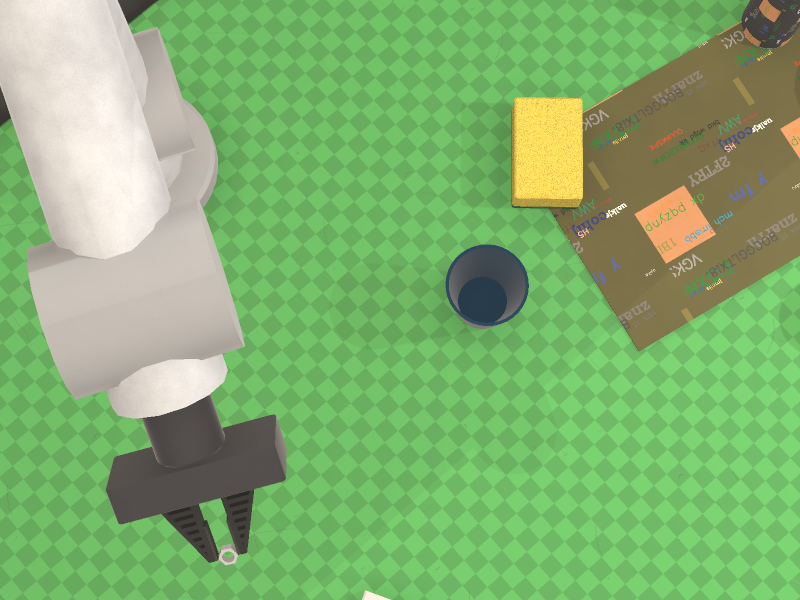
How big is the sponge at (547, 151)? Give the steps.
Physical size ≈ 10.4 cm
Opposite edges: (547, 97), (547, 208)
Size in the image = 208 - 97 = 111 px
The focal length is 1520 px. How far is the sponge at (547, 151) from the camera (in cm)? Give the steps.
Depth = focal length * physical size / size in the image = 1520 * 10.4 / 111 = 142.4 cm
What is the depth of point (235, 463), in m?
1.044
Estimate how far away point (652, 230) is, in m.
1.445
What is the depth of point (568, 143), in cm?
142.1
